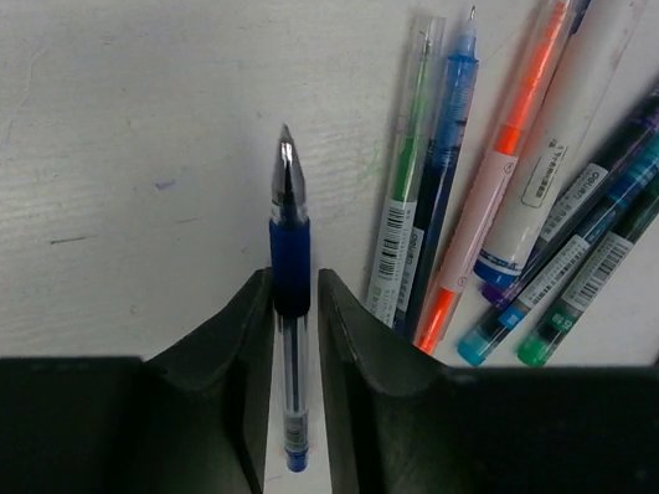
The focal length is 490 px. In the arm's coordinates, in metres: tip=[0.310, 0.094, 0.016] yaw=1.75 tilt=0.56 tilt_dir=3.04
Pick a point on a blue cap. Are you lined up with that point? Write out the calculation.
Blue cap: pixel (295, 459)
Where the gripper would land: (294, 262)
Offset right in the picture ≈ 0.000 m
Offset up in the picture ≈ -0.083 m
Picture right, in the arm's axes = (cos(yaw), sin(yaw)) = (cos(1.75), sin(1.75)) = (-0.178, 0.984)
Picture up, in the arm's axes = (-sin(yaw), cos(yaw)) = (-0.984, -0.178)
Move = offset right × picture right + offset up × picture up = 0.000 × (-0.178, 0.984) + (-0.083) × (-0.984, -0.178) = (0.082, 0.015) m
Goal = tip + move = (0.310, 0.094) + (0.082, 0.015) = (0.392, 0.109) m
Length of the move = √(0.082² + 0.015²) = 0.083 m
Lined up (within 0.02 m)? 0.083 ≥ 0.02, so no
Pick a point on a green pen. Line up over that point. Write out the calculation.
Green pen: pixel (422, 71)
Where the gripper would land: (294, 262)
Offset right in the picture ≈ 0.036 m
Offset up in the picture ≈ 0.055 m
Picture right, in the arm's axes = (cos(yaw), sin(yaw)) = (cos(1.75), sin(1.75)) = (-0.178, 0.984)
Picture up, in the arm's axes = (-sin(yaw), cos(yaw)) = (-0.984, -0.178)
Move = offset right × picture right + offset up × picture up = 0.036 × (-0.178, 0.984) + 0.055 × (-0.984, -0.178) = (-0.061, 0.026) m
Goal = tip + move = (0.310, 0.094) + (-0.061, 0.026) = (0.249, 0.120) m
Length of the move = √((-0.061)² + 0.026²) = 0.066 m
Lined up before the move (within 0.02 m)? 0.066 ≥ 0.02, so no
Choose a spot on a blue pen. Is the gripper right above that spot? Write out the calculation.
Blue pen: pixel (461, 65)
Where the gripper would land: (294, 262)
Offset right in the picture ≈ 0.048 m
Offset up in the picture ≈ 0.057 m
Picture right, in the arm's axes = (cos(yaw), sin(yaw)) = (cos(1.75), sin(1.75)) = (-0.178, 0.984)
Picture up, in the arm's axes = (-sin(yaw), cos(yaw)) = (-0.984, -0.178)
Move = offset right × picture right + offset up × picture up = 0.048 × (-0.178, 0.984) + 0.057 × (-0.984, -0.178) = (-0.065, 0.037) m
Goal = tip + move = (0.310, 0.094) + (-0.065, 0.037) = (0.245, 0.131) m
Length of the move = √((-0.065)² + 0.037²) = 0.075 m
Lined up (within 0.02 m)? 0.075 ≥ 0.02, so no
